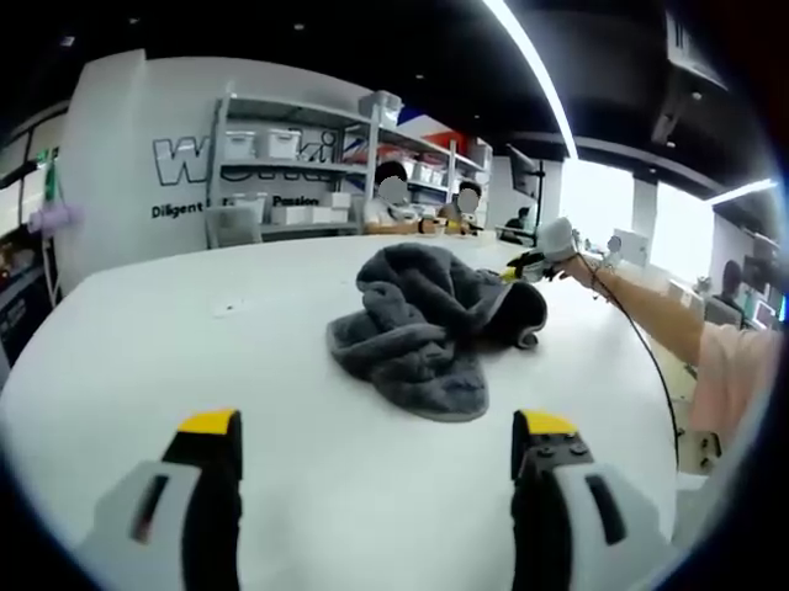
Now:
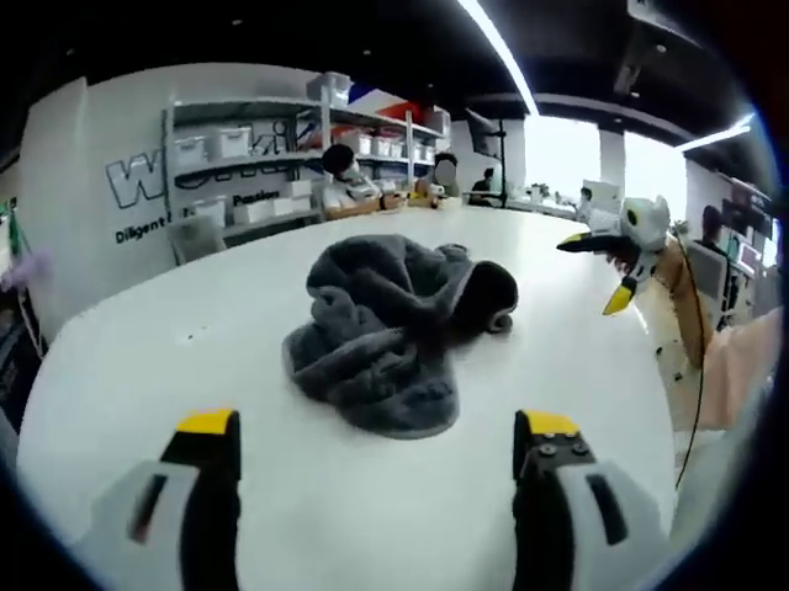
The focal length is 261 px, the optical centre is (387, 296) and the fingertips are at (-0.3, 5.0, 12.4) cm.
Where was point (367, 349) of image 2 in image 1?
[416, 336]
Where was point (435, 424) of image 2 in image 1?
[468, 411]
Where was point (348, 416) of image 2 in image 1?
[387, 394]
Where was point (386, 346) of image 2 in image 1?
[431, 337]
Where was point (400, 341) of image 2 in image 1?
[442, 337]
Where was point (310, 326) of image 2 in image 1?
[358, 314]
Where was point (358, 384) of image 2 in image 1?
[405, 363]
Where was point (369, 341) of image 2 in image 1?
[419, 329]
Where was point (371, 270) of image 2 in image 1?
[420, 274]
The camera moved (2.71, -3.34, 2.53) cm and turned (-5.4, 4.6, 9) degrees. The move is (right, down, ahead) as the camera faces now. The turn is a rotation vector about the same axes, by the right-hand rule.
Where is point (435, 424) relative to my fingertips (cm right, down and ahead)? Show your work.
Same point in image 1: (468, 411)
Lens distortion: small
Corrected for the turn = (468, 411) rotated by (5.4, -4.6, -9) degrees = (457, 369)
Disparity in y = 369 − 424 = -55 px
Pixels from centre = 369 − 296 = 73 px
Depth = (focal length × move down − pixels from centre × move ahead) ÷ disparity = (261 × (-3.34) − 73 × 2.53) ÷ (-55) = (-871.74 − 184.69) ÷ (-55) = -1056.43 ÷ (-55) = 19.2 cm
Right of the camera ≈ 4.0 cm
Down from the camera ≈ 10.4 cm
From the fingertips = (right, down, depth) − fingertips = (4.0, 10.4, 19.2) − (-0.3, 5.0, 12.4) = (4.3, 5.4, 6.8) cm
Between the fingers? no
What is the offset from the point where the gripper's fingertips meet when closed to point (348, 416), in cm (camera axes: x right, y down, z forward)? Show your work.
Same point in image 1: (387, 394)
Lens distortion: too large to triangulate
Estimated depth ≈ 19.6 cm
Right of the camera ≈ -3.2 cm
Down from the camera ≈ 9.9 cm
From the fingertips = (right, down, depth) − fingertips = (-3.2, 9.9, 19.6) − (-0.3, 5.0, 12.4) = (-2.9, 4.9, 7.2) cm
Between the fingers? no
